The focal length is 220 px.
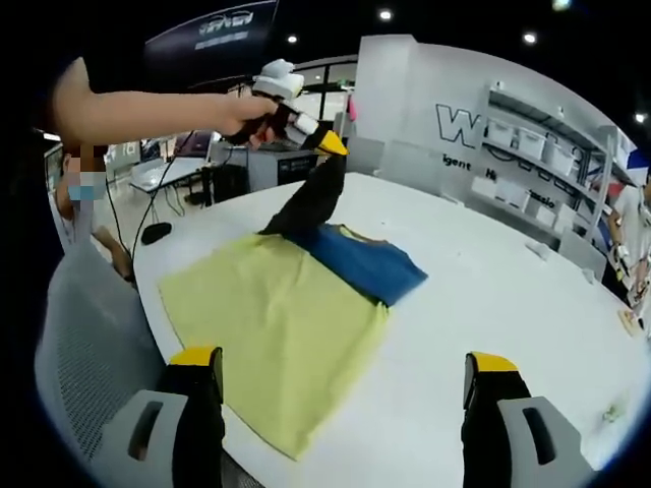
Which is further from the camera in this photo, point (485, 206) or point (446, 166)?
point (446, 166)

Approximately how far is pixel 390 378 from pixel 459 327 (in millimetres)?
154

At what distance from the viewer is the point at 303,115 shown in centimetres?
25.5

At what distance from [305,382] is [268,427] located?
6.9 centimetres

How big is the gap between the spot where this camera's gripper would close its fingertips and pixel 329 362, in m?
0.129

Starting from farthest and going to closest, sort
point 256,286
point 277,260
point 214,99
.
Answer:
1. point 277,260
2. point 256,286
3. point 214,99

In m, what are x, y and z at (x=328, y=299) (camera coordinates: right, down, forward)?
(-0.014, 0.070, 0.325)

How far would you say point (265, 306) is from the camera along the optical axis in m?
0.296

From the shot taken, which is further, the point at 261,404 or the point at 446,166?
the point at 446,166

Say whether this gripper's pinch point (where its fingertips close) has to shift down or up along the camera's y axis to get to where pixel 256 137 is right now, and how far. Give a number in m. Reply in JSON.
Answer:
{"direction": "up", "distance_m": 0.229}

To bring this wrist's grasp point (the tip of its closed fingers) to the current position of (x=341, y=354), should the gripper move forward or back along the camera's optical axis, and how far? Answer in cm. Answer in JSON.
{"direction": "forward", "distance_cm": 11.6}

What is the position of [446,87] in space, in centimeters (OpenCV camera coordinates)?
(134.5, -205.8, 180.1)

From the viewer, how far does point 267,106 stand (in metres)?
0.239

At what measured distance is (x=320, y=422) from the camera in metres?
0.166

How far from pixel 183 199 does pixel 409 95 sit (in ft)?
11.921

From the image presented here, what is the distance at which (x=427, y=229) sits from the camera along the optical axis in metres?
0.613

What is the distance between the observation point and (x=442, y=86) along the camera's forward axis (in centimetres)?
181.6

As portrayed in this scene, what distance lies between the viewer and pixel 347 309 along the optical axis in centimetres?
31.0

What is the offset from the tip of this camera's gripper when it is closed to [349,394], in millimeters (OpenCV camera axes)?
(2, 99, 71)

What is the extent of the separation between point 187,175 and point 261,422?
0.713 meters

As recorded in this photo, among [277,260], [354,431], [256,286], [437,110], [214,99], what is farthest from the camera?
[437,110]

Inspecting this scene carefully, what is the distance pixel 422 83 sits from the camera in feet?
6.293

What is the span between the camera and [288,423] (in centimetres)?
16.1

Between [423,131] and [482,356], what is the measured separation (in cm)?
284.3

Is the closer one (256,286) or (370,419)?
(370,419)

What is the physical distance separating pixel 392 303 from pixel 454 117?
8.948ft

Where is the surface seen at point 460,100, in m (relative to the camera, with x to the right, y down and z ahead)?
(1.495, -1.874, 1.785)
